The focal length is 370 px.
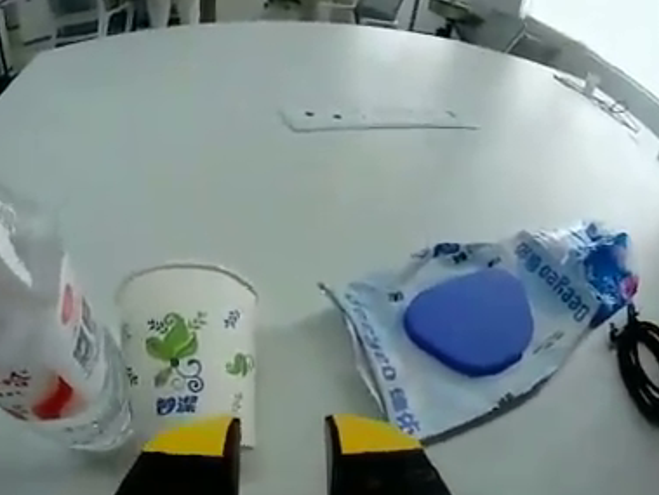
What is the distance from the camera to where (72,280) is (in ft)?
0.320

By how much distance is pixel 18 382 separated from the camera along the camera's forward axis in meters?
0.074

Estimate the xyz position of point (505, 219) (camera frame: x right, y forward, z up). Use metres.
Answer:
(0.178, 0.339, 0.028)

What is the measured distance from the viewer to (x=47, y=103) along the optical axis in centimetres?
38.6

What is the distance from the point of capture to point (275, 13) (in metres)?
3.834

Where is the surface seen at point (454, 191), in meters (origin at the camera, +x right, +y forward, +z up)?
(0.128, 0.354, 0.056)

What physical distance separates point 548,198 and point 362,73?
0.358m

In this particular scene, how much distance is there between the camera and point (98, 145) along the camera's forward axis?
323 millimetres

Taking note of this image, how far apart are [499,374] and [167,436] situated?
0.200 m

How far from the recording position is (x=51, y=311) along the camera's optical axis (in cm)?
8.1

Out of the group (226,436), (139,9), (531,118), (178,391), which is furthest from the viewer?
(139,9)

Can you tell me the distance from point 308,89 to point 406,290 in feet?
1.156

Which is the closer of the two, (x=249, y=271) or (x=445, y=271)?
(x=249, y=271)

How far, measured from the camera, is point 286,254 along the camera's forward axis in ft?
0.846

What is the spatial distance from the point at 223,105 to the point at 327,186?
0.195 meters

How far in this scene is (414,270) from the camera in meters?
0.258

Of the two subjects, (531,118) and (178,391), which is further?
(531,118)
